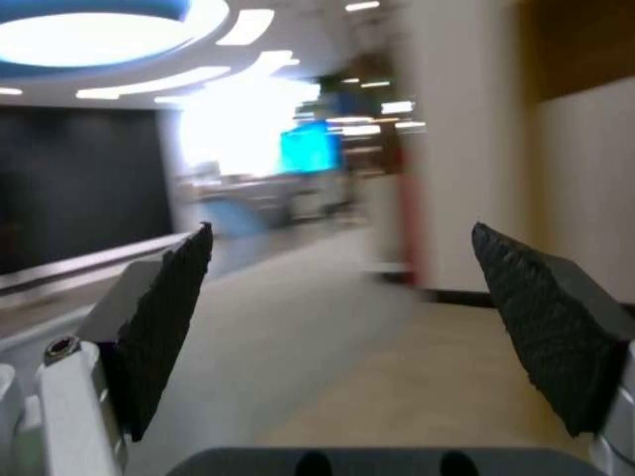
How far is the spot at x=325, y=382 from where the picture was taken? Tell me briefly.
From the lens, the spot at x=325, y=382 is about 100.1 cm away.
the spot at x=410, y=385 further from lens than the spot at x=444, y=73
no
From the camera, how far is the spot at x=571, y=191? Tell me briefly.
The distance between the lens and the spot at x=571, y=191 is 103.3 cm.
